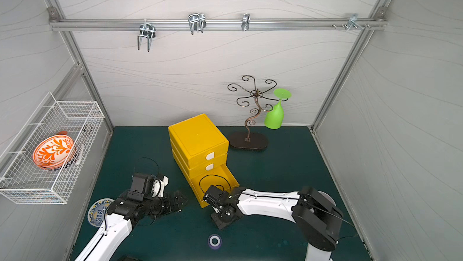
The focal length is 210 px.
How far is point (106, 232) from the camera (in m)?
0.502
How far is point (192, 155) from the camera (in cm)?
83.4
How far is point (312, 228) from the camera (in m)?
0.467
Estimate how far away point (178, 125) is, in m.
0.945
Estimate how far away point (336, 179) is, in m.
1.083
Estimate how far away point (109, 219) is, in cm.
53.2
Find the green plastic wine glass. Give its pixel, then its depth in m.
(273, 119), 0.976 m
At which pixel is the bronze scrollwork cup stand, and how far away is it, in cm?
(246, 140), 115.8 cm
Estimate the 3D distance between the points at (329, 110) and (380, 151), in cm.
38.9
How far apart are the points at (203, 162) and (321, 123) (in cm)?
77.4
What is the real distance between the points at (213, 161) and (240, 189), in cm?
26.9
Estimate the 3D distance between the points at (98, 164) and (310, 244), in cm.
104.2
